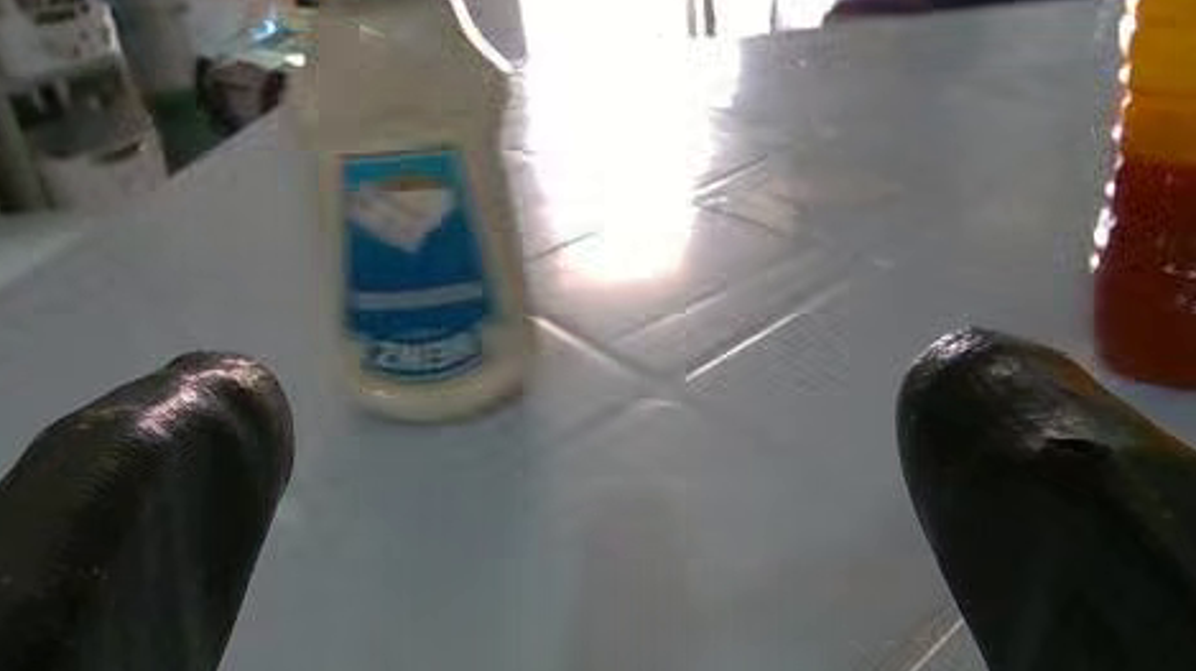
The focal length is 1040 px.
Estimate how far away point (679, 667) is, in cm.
20.7
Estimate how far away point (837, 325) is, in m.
0.33
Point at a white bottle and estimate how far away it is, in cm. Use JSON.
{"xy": [401, 93], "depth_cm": 26.9}
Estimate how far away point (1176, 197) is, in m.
0.26
